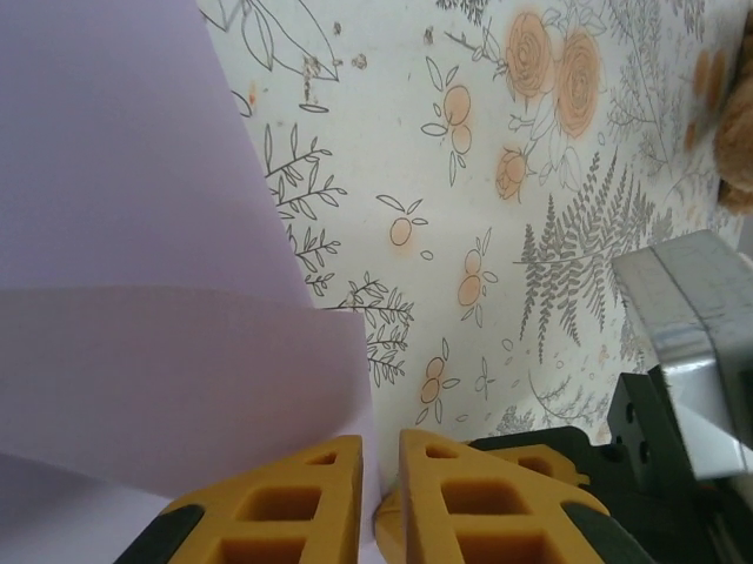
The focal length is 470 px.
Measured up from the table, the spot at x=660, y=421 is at 6.1 centimeters.
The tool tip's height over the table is 3.3 centimeters.
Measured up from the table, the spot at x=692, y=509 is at 7.5 centimeters.
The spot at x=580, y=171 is 0.0 centimeters above the table.
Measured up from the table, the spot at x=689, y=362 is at 7.4 centimeters.
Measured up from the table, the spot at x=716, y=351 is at 7.7 centimeters.
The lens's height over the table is 9.0 centimeters.
